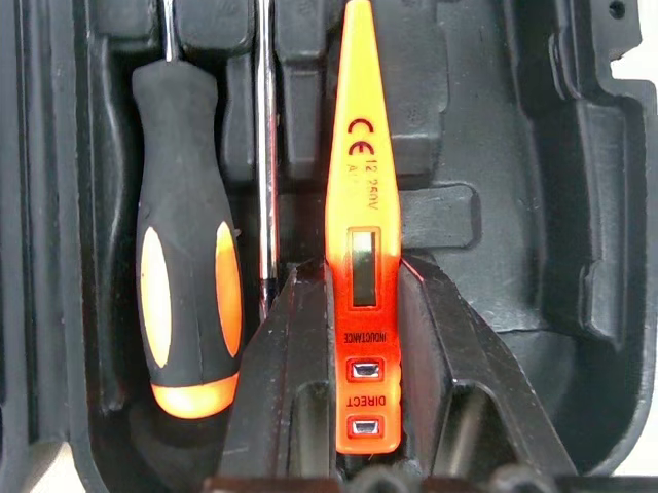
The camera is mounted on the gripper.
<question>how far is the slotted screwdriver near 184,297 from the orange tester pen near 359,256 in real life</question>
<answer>1.6 in.</answer>
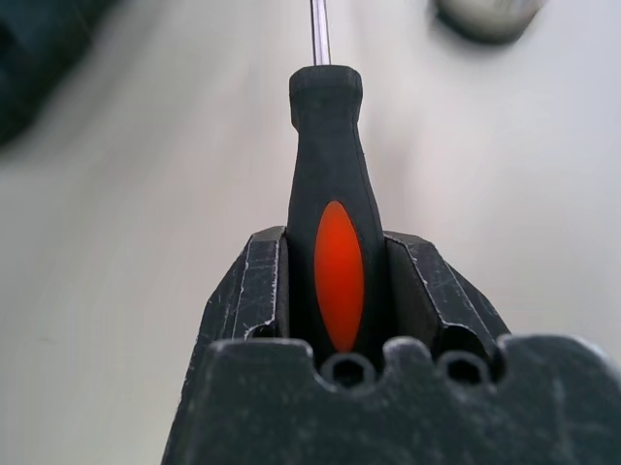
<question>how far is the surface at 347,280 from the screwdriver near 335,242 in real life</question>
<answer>0.3 in.</answer>
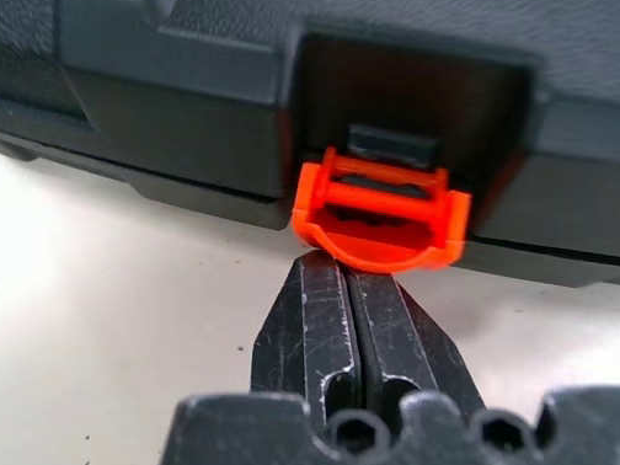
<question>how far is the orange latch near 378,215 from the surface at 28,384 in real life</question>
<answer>3.6 in.</answer>
